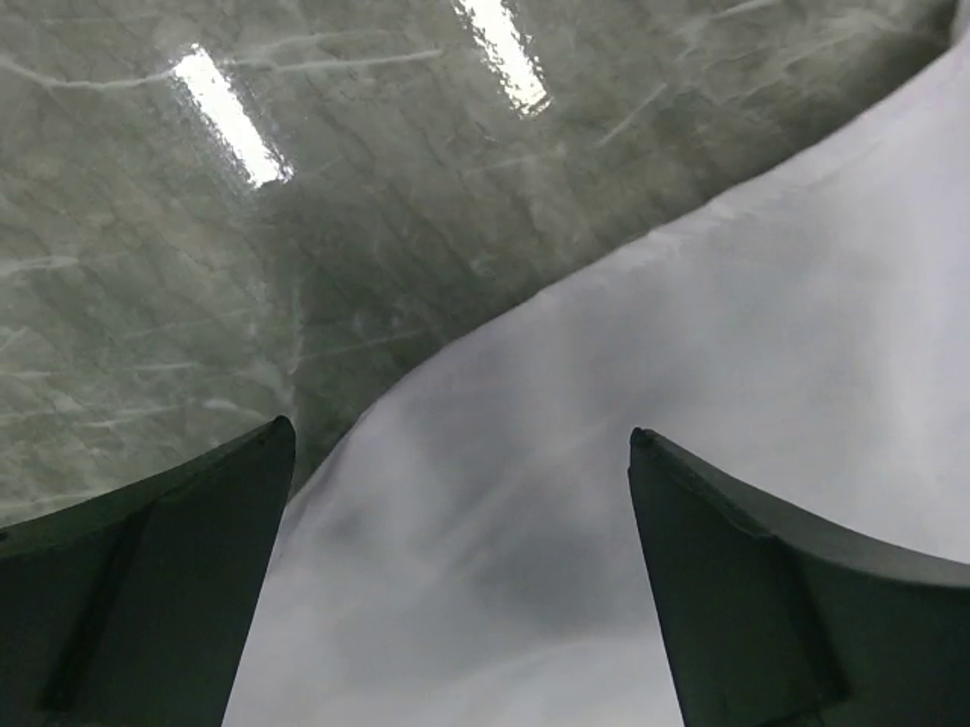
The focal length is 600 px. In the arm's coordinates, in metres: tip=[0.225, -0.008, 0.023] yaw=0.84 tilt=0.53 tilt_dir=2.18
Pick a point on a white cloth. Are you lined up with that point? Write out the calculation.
White cloth: at (456, 582)
Going straight down, the gripper lands at: (454, 410)
Gap right in the picture ~ 0.000 m
Gap up in the picture ~ -0.060 m
Picture right, in the arm's axes = (cos(yaw), sin(yaw)) = (cos(0.84), sin(0.84)) = (0.667, 0.745)
Picture up, in the arm's axes = (-sin(yaw), cos(yaw)) = (-0.745, 0.667)
Move = gap right * picture right + gap up * picture up = 0.000 * (0.667, 0.745) + (-0.060) * (-0.745, 0.667) = (0.045, -0.040) m
Goal = tip + move = (0.225, -0.008) + (0.045, -0.040) = (0.270, -0.048) m
Distance to move = sqrt(0.045**2 + (-0.040)**2) = 0.060 m
Lined up (within 0.02 m)? 0.060 >= 0.02, so no
